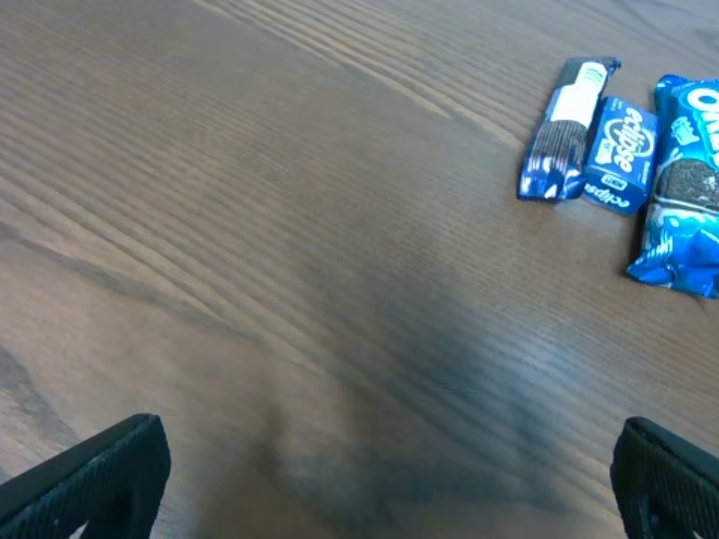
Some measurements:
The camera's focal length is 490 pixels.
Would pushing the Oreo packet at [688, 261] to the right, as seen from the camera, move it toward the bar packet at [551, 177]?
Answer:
no
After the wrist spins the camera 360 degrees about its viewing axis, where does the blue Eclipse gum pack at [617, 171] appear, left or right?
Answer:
right
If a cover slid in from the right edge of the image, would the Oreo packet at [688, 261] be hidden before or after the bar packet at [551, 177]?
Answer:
before
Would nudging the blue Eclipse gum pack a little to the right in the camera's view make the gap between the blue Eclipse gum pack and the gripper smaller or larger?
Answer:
larger
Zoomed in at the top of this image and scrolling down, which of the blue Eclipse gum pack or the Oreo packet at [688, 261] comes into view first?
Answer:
the blue Eclipse gum pack
